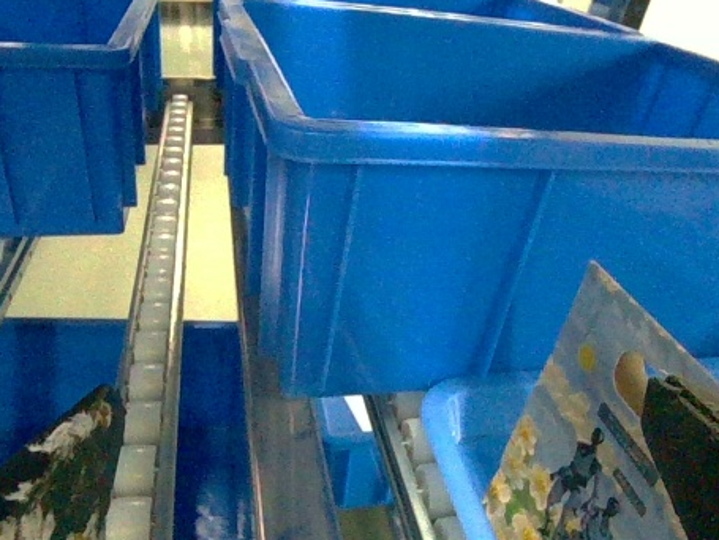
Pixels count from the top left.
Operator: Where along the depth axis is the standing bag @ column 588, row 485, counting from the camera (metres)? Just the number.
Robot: 0.263
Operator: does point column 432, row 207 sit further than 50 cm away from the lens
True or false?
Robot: False.
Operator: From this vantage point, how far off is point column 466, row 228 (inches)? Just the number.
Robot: 12.7
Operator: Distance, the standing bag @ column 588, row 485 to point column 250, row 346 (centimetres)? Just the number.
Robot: 21.9
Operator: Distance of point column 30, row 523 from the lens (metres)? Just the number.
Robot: 0.072
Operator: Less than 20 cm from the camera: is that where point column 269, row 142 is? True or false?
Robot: False.
